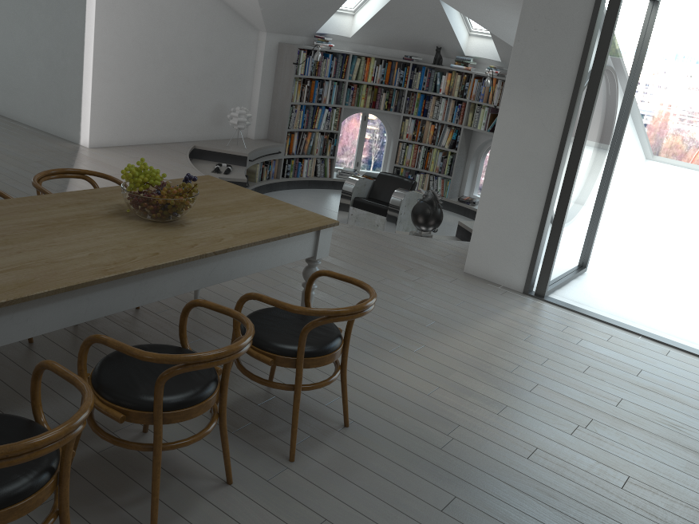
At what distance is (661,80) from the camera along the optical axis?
20.6 m

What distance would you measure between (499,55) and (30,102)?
6192mm

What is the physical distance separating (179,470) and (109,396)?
0.59m

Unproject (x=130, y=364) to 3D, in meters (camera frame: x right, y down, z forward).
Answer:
(-0.82, 0.39, 2.65)

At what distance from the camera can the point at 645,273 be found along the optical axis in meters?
6.66

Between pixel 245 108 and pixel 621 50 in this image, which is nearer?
pixel 245 108

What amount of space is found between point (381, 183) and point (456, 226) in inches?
56.6

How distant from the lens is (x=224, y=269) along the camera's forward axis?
3.22m

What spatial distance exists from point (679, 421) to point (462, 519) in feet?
5.78

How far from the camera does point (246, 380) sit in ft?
12.0

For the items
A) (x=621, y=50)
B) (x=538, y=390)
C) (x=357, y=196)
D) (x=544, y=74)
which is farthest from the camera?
(x=621, y=50)

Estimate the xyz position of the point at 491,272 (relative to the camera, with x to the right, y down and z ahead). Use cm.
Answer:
(114, 8, 572)

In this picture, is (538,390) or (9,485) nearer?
(9,485)

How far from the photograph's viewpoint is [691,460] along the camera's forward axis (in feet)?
11.9

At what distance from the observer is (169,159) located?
796cm

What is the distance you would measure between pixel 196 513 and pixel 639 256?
578 cm

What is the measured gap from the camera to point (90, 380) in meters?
2.59

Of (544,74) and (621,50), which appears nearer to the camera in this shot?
(544,74)

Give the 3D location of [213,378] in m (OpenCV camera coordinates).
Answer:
(-0.51, 0.44, 2.68)

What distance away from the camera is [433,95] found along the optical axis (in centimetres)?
1048

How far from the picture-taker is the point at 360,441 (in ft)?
10.9

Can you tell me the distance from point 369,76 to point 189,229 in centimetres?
759

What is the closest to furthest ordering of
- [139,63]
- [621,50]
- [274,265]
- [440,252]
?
1. [274,265]
2. [440,252]
3. [139,63]
4. [621,50]
